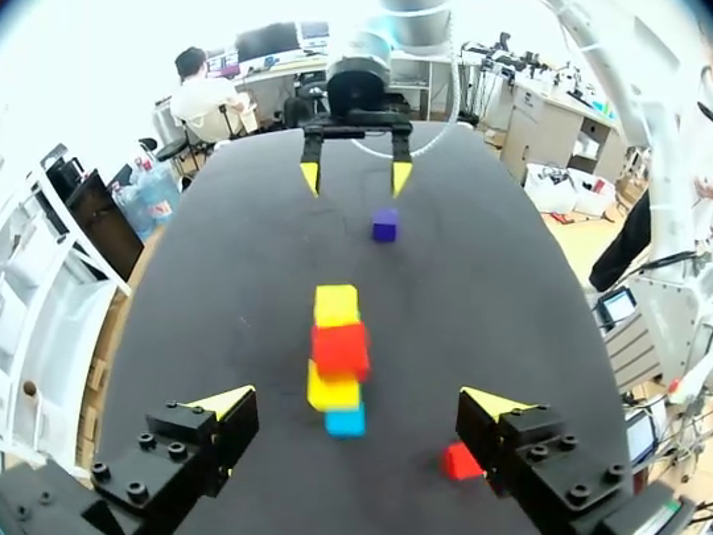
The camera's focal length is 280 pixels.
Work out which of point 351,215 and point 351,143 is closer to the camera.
point 351,215
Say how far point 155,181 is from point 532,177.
about 254.0 cm
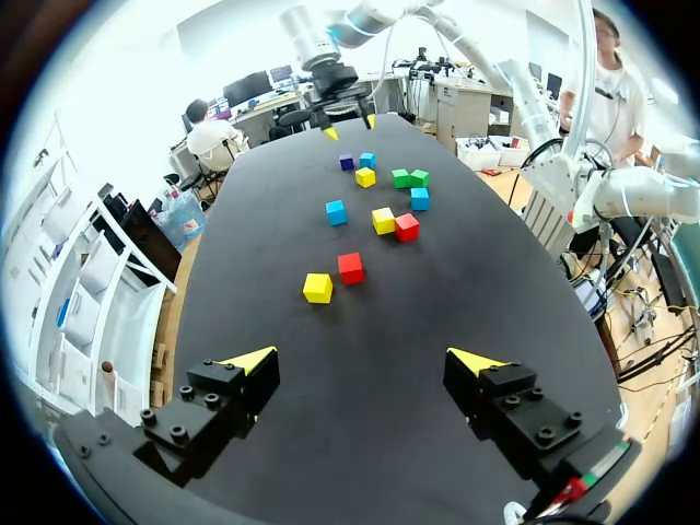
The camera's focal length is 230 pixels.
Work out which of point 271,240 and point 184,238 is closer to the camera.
point 271,240
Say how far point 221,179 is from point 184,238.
about 81.4 cm
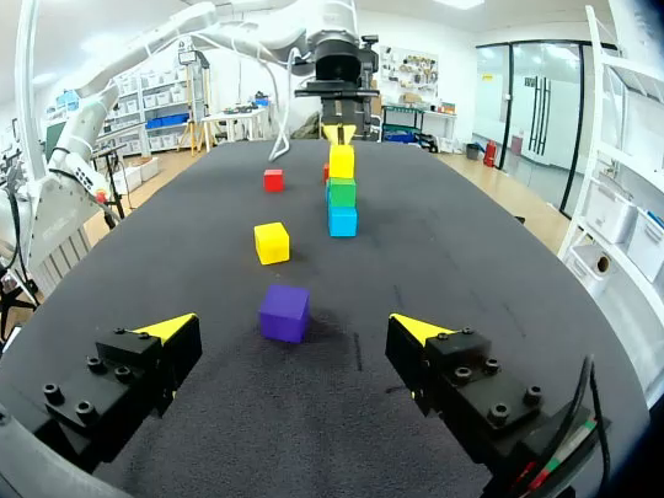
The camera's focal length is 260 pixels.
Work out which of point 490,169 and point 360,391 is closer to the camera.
point 360,391
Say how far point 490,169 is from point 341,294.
about 472.8 cm
